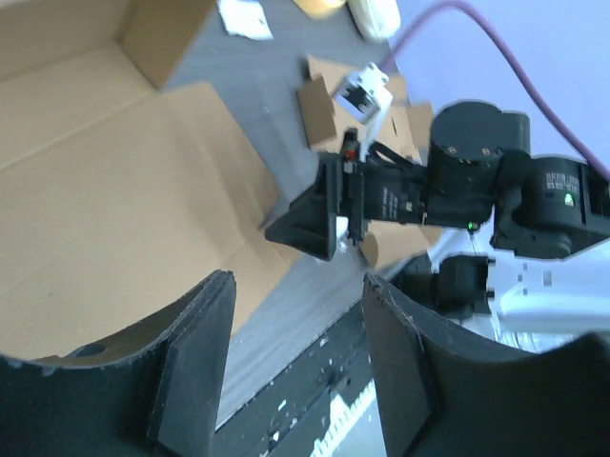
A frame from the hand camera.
**Question:** Left or right: which way must the jaws travel to line up with the cardboard @ (388, 243)?
**Answer:** Right.

**Question:** How far away is the white paper scrap from the hand's fingertips (millimeters)?
**Answer:** 438 millimeters.

**Question:** Approach-axis distance from fingertips to the cardboard @ (388, 243), please. Use millimeters.
**Answer:** 262 millimeters.

